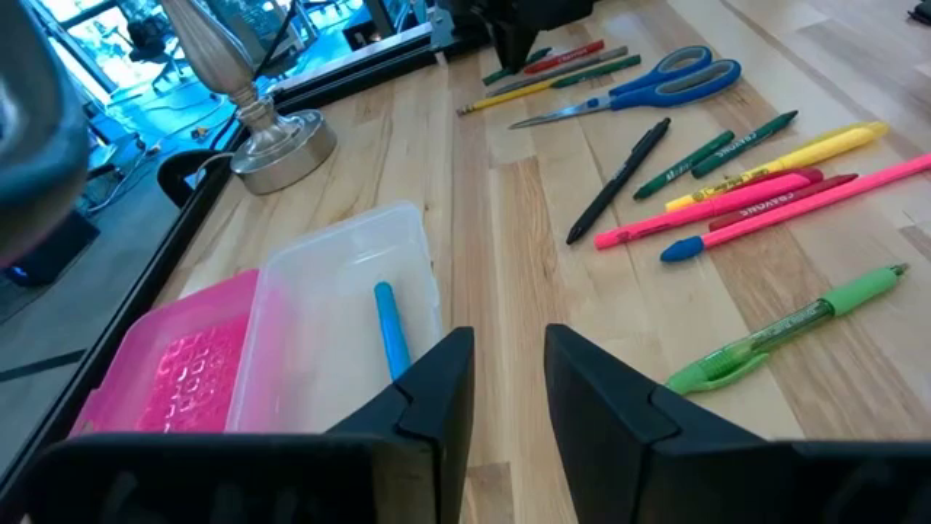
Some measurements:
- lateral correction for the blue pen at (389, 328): left
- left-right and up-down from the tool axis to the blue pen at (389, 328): left 0.06 m, then down 0.09 m
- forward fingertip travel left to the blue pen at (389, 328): 0.18 m
